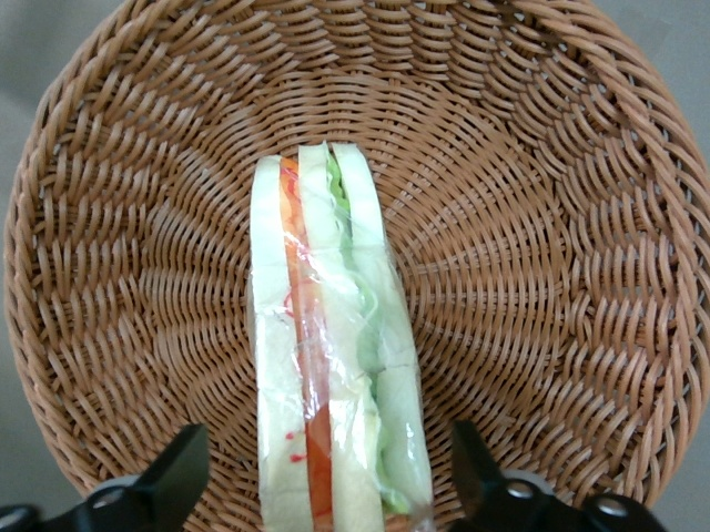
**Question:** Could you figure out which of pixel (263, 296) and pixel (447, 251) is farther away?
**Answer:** pixel (447, 251)

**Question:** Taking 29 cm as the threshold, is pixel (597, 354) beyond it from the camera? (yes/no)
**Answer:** no

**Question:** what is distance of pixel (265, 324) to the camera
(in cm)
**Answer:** 13.8 cm

